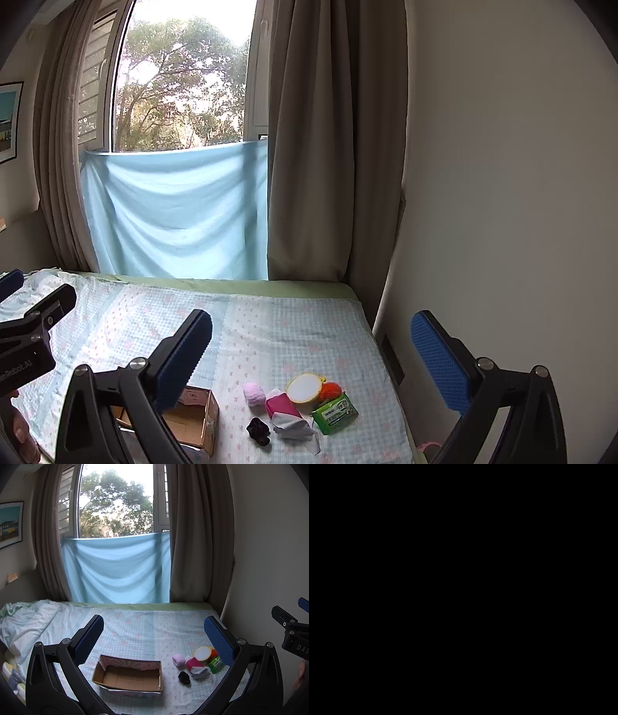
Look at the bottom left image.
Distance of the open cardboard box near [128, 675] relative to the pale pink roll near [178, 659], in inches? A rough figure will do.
Roughly 11 in in a straight line.

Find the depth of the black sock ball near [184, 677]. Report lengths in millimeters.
Its depth is about 427 mm.

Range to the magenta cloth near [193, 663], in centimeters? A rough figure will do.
Looks like 49 cm.

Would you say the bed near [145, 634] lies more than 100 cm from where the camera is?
nope

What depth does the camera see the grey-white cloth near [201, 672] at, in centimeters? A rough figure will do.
42 cm from the camera.

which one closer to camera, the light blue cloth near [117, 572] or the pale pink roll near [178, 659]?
Looks like the pale pink roll.

